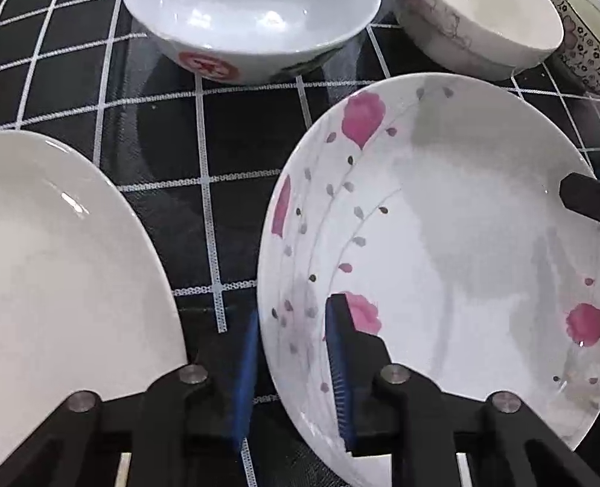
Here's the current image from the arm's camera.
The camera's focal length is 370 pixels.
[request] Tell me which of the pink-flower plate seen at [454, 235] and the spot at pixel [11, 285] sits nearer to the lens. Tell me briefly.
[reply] Should be the spot at pixel [11, 285].
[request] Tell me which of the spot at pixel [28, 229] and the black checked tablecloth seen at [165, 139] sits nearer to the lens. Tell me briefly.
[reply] Should be the spot at pixel [28, 229].
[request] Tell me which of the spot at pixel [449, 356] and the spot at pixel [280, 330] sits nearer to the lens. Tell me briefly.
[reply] Should be the spot at pixel [280, 330].
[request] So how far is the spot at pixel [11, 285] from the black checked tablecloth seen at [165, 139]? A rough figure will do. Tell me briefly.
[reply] Looks like 4 in.
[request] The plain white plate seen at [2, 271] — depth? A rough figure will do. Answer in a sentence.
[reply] The plain white plate seen at [2, 271] sits about 5 in away.
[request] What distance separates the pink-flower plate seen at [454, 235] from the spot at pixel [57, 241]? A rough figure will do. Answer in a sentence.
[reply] The distance is about 7 in.
